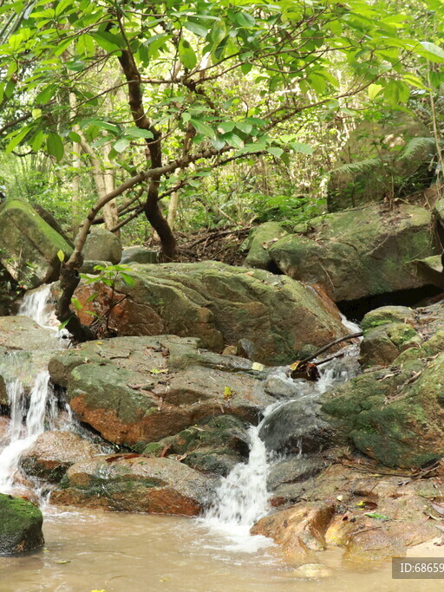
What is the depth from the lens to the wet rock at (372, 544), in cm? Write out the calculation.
Opposite edges: (344, 552), (406, 548)
Physical size parallel to the image plane ≈ 34.2 cm
Size in pixels = √((406 - 344)² + (552 - 548)²) = 62 px
Focal length ≈ 590 px
Depth = focal length · physical size / size in pixels = 590 · 34.2 / 62 = 325.5 cm
